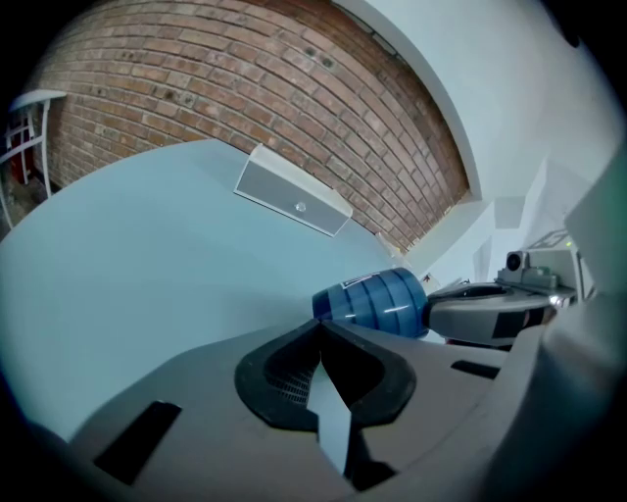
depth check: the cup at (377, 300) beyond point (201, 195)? no
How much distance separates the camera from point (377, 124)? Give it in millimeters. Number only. 445
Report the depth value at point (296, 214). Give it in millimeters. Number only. 293
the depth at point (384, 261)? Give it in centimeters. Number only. 52.6
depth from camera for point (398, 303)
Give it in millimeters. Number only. 100
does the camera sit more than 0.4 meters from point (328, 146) yes
